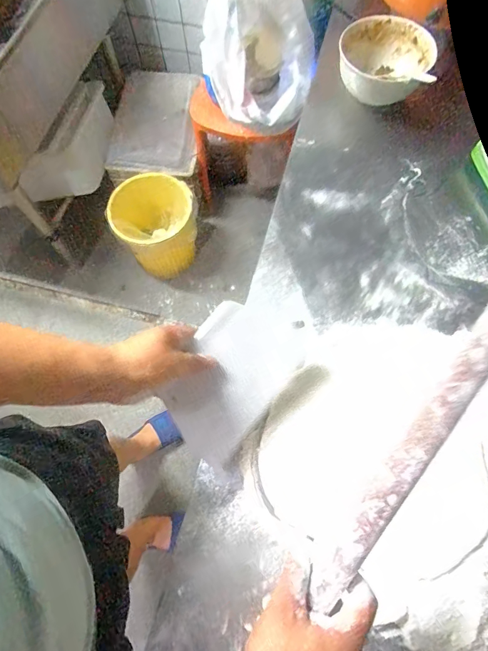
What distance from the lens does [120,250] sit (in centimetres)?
149.9

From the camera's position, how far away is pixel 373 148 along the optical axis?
67.5cm

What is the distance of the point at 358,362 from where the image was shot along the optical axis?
0.54 meters

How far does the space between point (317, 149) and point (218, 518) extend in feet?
1.96

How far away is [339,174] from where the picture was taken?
659 mm

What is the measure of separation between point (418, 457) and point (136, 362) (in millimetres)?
269

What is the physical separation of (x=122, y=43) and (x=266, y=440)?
4.972 ft

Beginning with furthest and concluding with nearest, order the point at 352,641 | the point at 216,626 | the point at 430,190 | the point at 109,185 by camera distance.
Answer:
1. the point at 109,185
2. the point at 430,190
3. the point at 216,626
4. the point at 352,641

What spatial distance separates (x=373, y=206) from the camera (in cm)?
64.3

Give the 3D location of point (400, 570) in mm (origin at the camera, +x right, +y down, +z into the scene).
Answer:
(187, 292, 467)

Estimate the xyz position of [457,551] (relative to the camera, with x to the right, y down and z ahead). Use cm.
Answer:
(25.4, 26.8, 46.5)

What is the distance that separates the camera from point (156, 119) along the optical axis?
143.6cm

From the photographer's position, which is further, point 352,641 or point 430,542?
point 430,542

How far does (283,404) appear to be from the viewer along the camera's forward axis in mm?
520

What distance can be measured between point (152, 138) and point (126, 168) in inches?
6.86

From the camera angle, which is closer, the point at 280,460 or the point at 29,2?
the point at 280,460

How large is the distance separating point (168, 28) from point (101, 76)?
35.6cm

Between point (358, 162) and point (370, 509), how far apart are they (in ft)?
1.82

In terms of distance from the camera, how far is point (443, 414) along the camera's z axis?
1.094ft

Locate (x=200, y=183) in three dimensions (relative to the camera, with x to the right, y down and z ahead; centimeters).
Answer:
(-16.5, -53.9, 148.6)

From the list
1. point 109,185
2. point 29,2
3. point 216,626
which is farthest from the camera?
point 109,185

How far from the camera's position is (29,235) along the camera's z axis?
1524mm

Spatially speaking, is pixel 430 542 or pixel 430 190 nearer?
pixel 430 542
